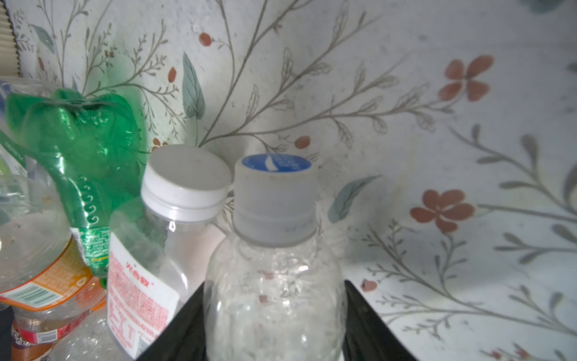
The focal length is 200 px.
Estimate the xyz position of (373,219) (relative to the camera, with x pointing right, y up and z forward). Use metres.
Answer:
(0.045, -0.019, 0.096)

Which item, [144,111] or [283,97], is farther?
[144,111]

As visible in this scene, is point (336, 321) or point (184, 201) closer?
point (336, 321)

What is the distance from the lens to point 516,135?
6.8 cm

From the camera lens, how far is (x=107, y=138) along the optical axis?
4.74 inches

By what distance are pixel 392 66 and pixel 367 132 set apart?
0.024 meters

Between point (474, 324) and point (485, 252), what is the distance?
0.035m

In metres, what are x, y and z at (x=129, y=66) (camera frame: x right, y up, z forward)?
(-0.096, 0.067, 0.132)

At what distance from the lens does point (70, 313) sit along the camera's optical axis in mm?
168

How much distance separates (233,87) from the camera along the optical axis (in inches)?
4.18

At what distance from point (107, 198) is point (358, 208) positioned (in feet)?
0.478

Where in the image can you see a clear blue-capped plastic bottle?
(274,281)

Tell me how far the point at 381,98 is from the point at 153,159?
0.104 metres

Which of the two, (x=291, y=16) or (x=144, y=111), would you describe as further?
(x=144, y=111)

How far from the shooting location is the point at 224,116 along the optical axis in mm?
113

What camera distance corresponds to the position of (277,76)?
95 mm

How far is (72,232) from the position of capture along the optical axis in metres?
0.124

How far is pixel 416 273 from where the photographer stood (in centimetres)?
9.4
